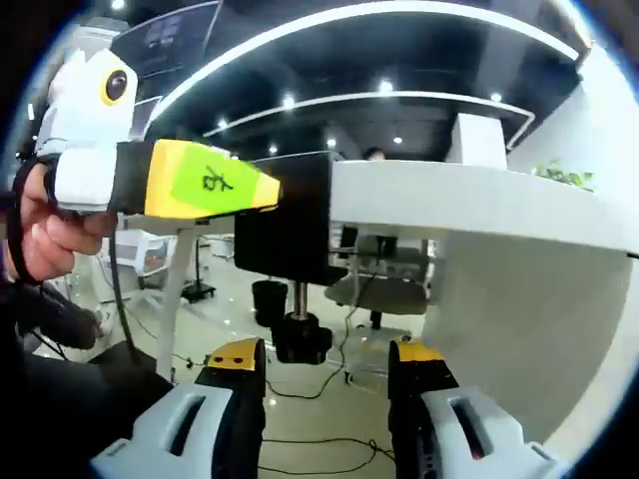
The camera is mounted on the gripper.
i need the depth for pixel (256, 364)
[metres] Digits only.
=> 0.077
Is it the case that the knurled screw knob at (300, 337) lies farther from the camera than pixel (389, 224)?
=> yes
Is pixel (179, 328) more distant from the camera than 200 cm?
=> no
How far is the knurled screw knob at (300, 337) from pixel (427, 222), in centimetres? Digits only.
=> 8.3
